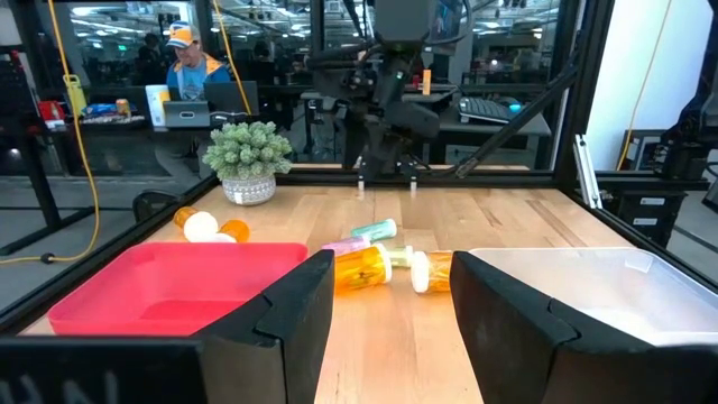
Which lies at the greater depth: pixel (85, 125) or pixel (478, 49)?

pixel (478, 49)

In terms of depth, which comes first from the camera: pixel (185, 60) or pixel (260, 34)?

pixel (185, 60)

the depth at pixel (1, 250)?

7 ft

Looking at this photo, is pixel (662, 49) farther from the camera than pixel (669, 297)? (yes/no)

yes

